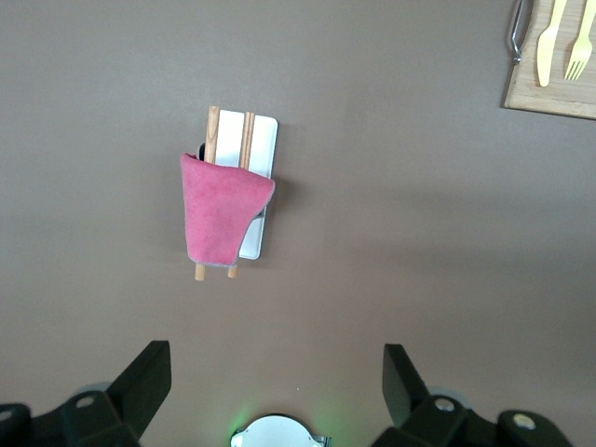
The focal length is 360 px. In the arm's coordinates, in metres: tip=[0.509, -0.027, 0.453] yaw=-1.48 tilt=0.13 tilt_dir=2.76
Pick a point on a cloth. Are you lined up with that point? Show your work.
Cloth: at (224, 196)
Where the gripper would land: (311, 209)
Error right in the image ≈ -0.109 m
Error up in the image ≈ 0.039 m
Image right, in the arm's axes = (cos(yaw), sin(yaw)) = (cos(-1.48), sin(-1.48)) = (0.091, -0.996)
Image up, in the arm's axes = (-sin(yaw), cos(yaw)) = (0.996, 0.091)
Move = error right × image right + error up × image up = -0.109 × (0.091, -0.996) + 0.039 × (0.996, 0.091) = (0.029, 0.112) m
New position = tip + move = (0.509, -0.027) + (0.029, 0.112) = (0.538, 0.085) m
Distance to move = √(0.029² + 0.112²) = 0.116 m
Lined up (within 0.02 m)? 0.116 ≥ 0.02, so no
